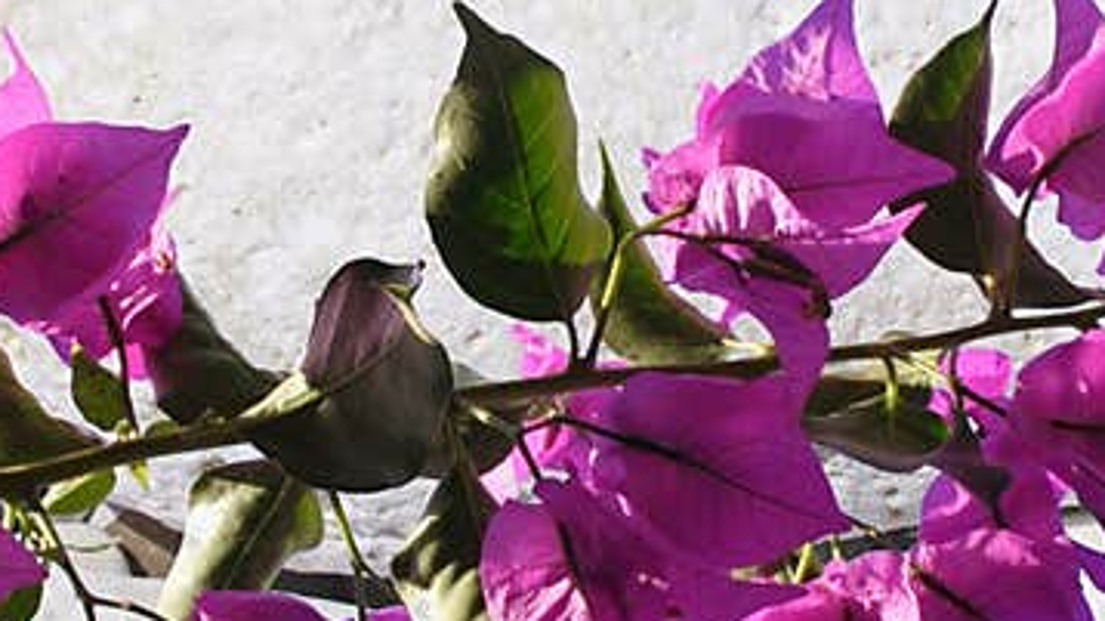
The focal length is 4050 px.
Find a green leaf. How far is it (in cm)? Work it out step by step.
Pixel: (513, 183)
Edge pixels: (458, 1), (538, 319)
Size in the image = sqrt((538 - 458)^2 + (319 - 1)^2) = 328 px
Physical size ≈ 4.0 cm
Distance = focal length * physical size / size in the image = 4050 * 4.0 / 328 = 49.4 cm
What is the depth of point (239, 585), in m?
0.515
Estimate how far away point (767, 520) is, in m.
0.480
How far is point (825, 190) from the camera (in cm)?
48.7
